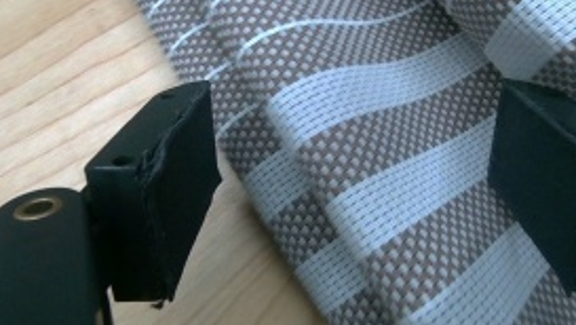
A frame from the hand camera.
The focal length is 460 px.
1. Find the distance between the spot at (513, 182) and the camera.
8.2cm
2. Depth-wise, which is further back, the spot at (560, 17) or the spot at (83, 64)?
The spot at (83, 64)
3. So how far away from us is the spot at (205, 58) in this picture?
10.7cm
4. Calculate the distance from the spot at (205, 58) to the spot at (83, 64).
4.8cm
5. What depth does the camera see the spot at (22, 161) at?
13.1cm
